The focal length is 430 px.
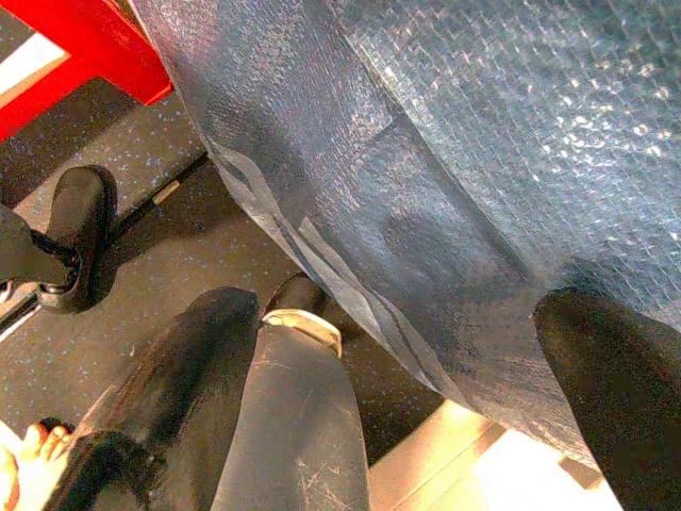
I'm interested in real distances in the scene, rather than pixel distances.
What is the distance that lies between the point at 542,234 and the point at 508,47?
40 millimetres

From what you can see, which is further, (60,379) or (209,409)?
(60,379)

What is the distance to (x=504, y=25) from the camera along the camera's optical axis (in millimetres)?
71

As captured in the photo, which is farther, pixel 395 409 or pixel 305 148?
pixel 395 409

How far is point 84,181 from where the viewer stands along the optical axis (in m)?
0.562

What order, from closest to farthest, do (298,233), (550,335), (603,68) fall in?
(603,68)
(550,335)
(298,233)

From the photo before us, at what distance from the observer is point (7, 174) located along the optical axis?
573 millimetres

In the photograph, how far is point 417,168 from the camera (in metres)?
0.111

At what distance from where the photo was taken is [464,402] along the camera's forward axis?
20.9 centimetres

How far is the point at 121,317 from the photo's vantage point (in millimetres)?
596

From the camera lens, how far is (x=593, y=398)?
0.081 m

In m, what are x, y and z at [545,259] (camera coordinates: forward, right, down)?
(0.098, 0.046, 0.002)

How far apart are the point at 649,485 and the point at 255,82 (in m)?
0.160

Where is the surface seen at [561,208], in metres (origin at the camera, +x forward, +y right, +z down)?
(0.086, 0.044, -0.008)

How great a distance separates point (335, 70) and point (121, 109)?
558 millimetres

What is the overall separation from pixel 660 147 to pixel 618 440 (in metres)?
0.049

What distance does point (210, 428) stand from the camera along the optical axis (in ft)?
0.222

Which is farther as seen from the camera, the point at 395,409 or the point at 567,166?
the point at 395,409

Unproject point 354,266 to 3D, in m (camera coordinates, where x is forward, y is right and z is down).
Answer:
(0.197, 0.006, 0.007)

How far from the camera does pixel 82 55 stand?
17.17 inches

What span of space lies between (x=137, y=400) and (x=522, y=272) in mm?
90

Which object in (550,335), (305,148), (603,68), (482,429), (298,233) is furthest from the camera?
(482,429)

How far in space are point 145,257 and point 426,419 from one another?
1.488 ft
